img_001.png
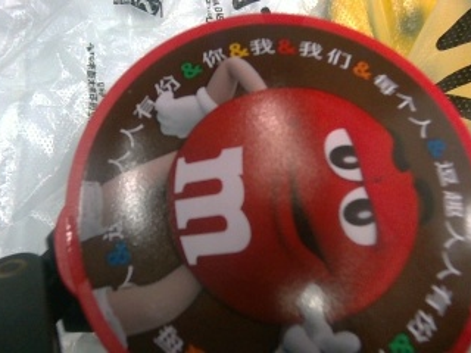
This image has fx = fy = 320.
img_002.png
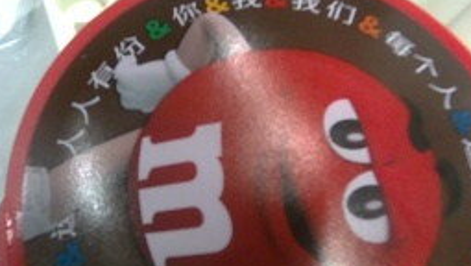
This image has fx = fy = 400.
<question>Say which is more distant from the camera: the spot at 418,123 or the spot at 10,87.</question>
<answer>The spot at 10,87 lies farther out.</answer>
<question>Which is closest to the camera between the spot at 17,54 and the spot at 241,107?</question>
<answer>Pretty sure it's the spot at 241,107.</answer>
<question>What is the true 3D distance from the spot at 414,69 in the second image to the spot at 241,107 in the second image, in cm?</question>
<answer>2.1 cm or so.</answer>
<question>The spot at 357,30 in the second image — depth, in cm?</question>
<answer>Approximately 5.0 cm.</answer>
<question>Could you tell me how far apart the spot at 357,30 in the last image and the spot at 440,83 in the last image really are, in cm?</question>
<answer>Around 1.1 cm.</answer>
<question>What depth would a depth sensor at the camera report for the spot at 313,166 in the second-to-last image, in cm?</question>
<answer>Somewhere near 4.3 cm.</answer>
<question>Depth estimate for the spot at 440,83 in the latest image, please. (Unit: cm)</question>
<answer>Roughly 4.9 cm from the viewpoint.</answer>
